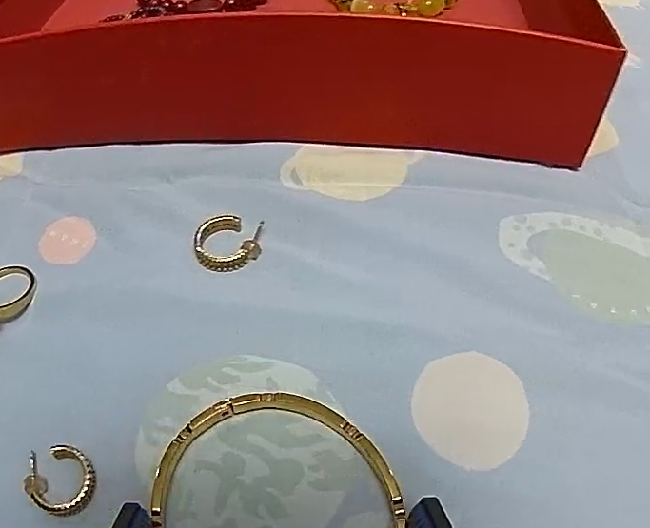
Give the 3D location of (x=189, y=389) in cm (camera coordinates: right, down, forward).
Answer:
(-3.3, 3.1, 14.1)

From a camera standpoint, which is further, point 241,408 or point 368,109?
point 368,109

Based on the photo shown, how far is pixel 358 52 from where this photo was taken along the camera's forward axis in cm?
16.2

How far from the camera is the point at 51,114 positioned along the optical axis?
0.606 ft

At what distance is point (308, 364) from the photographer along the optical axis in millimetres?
144

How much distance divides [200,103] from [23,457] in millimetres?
118

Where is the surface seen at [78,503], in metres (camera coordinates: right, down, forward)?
(-0.058, 0.055, 0.121)

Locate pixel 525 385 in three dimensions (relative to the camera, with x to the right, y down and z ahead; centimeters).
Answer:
(5.1, 2.9, 14.0)

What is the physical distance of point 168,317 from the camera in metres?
0.15

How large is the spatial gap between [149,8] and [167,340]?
177 millimetres

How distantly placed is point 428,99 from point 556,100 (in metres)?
0.04

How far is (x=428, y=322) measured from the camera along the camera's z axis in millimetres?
151

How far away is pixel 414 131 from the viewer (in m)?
0.18

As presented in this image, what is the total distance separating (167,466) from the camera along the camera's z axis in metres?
0.13

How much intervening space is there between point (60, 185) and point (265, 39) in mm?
85

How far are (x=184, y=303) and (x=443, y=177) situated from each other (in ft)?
0.29

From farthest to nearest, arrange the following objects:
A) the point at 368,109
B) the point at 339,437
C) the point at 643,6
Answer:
the point at 643,6
the point at 368,109
the point at 339,437

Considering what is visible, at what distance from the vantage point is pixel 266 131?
189 mm

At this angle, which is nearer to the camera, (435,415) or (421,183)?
(435,415)

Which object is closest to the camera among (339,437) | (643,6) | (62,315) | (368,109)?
(339,437)

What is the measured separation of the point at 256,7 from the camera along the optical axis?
0.26 m

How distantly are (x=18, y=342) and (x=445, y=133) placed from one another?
14.3 centimetres
